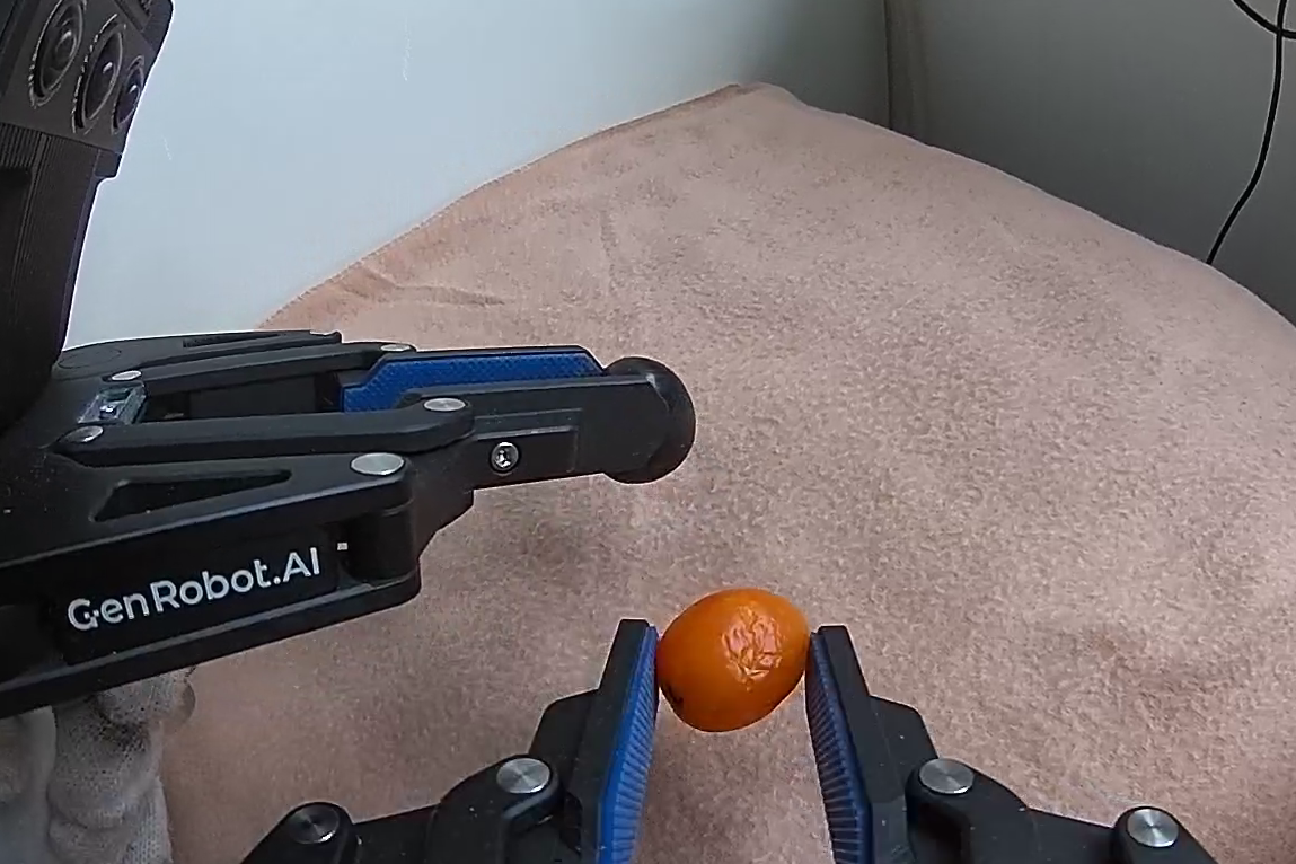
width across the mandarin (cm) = 2.8
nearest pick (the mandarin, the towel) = mandarin
